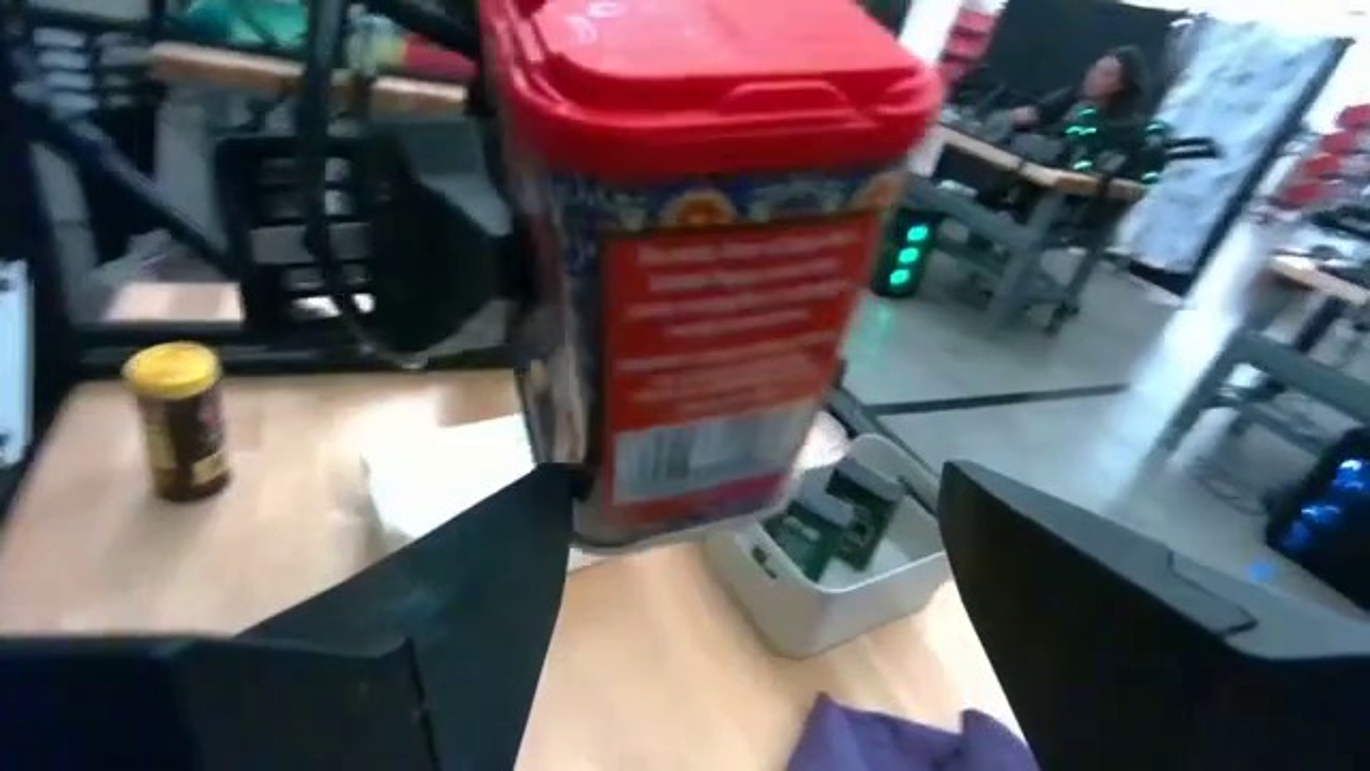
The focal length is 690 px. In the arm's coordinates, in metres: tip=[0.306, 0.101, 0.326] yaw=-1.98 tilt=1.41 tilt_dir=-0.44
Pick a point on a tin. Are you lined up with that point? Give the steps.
Tin: at (698, 260)
Going straight down, the gripper lands at: (749, 501)
Error right in the picture ≈ -0.015 m
Error up in the picture ≈ -0.002 m
Picture right, in the arm's axes = (cos(yaw), sin(yaw)) = (cos(-1.98), sin(-1.98)) = (-0.398, -0.917)
Picture up, in the arm's axes = (-sin(yaw), cos(yaw)) = (0.917, -0.398)
Move = error right × picture right + error up × picture up = -0.015 × (-0.398, -0.917) + (-0.002) × (0.917, -0.398) = (0.004, 0.015) m
Target = tip + move = (0.306, 0.101) + (0.004, 0.015) = (0.310, 0.116) m
Length of the move = √(0.004² + 0.015²) = 0.016 m
Lined up (within 0.02 m)? 0.016 < 0.02, so yes
